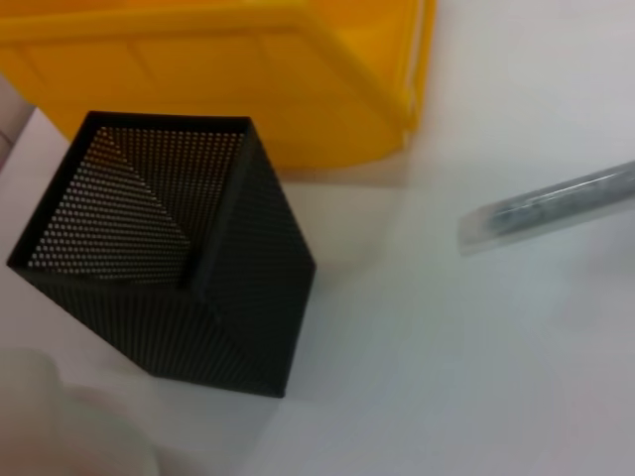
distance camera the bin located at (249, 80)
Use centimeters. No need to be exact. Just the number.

28

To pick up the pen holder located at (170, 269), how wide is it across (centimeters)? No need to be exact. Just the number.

13

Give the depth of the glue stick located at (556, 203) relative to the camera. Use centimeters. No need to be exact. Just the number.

29

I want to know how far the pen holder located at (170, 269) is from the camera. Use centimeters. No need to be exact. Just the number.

30

